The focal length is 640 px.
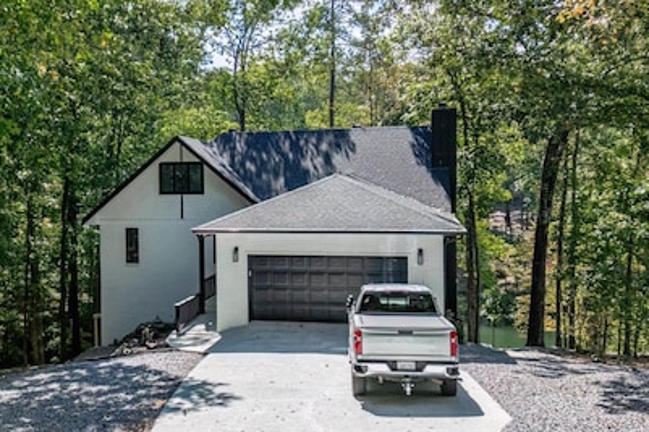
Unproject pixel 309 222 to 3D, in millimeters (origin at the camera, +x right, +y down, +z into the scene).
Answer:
(-403, 167, 16738)

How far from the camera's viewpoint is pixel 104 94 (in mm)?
18632

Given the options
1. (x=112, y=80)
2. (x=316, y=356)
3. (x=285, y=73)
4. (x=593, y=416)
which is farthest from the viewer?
(x=285, y=73)

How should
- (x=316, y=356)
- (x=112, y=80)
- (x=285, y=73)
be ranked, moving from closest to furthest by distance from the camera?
(x=316, y=356) < (x=112, y=80) < (x=285, y=73)

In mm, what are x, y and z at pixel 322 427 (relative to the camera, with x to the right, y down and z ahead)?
(-39, 3056, 9343)

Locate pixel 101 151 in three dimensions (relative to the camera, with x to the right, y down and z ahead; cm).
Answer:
(-851, -247, 2373)

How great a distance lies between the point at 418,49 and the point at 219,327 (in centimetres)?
1244

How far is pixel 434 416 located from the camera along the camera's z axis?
10042 millimetres

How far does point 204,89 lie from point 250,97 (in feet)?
7.41

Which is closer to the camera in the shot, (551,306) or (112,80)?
(112,80)

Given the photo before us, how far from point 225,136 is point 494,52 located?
1108 cm

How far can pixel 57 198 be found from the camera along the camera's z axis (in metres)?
24.2

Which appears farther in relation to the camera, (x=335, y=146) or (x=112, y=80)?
(x=335, y=146)

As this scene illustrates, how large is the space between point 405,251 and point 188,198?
8.24 metres

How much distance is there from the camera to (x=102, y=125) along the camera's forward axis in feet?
73.1

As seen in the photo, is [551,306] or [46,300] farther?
[551,306]

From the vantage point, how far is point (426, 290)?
12.1 metres

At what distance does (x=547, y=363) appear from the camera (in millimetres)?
15507

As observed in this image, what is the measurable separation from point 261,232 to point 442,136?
786 cm

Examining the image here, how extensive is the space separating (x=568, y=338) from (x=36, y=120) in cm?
2572

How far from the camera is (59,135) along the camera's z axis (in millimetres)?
19813

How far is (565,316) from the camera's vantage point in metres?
32.9

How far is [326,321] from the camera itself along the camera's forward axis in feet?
57.2
